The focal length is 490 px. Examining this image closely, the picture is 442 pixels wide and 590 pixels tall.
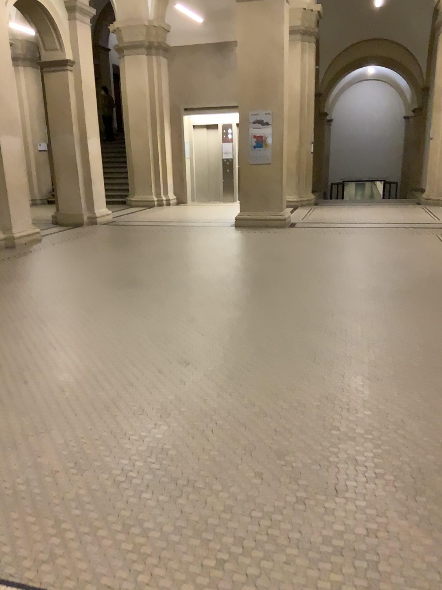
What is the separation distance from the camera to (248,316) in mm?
4266

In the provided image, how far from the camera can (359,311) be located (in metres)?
4.29

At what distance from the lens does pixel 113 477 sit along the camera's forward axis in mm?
2195

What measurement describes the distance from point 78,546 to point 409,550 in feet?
3.95

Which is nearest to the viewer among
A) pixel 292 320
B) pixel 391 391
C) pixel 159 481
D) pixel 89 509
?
pixel 89 509

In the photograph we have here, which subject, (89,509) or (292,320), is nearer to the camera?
(89,509)

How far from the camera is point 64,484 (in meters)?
2.16

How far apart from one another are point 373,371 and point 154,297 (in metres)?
2.39

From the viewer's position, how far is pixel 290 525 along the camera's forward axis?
1882 mm

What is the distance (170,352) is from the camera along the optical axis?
11.6 feet

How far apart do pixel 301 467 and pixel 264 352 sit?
133cm

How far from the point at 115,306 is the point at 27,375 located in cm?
146

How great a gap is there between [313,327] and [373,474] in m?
1.87

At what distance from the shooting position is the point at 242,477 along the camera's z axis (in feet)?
7.13

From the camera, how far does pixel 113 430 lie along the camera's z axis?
2564 millimetres

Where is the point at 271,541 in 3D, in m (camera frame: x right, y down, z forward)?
(0.19, 0.93, 1.81)

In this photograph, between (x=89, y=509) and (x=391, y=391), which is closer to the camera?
(x=89, y=509)

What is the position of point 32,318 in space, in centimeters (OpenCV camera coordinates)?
(-166, 26, 434)

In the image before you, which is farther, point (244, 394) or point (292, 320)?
point (292, 320)

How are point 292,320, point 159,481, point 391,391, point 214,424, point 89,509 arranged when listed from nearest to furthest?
point 89,509, point 159,481, point 214,424, point 391,391, point 292,320

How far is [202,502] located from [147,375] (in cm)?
127

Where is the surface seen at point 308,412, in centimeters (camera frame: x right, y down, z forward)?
(49, 68, 269)

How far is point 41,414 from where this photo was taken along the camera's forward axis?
274 cm
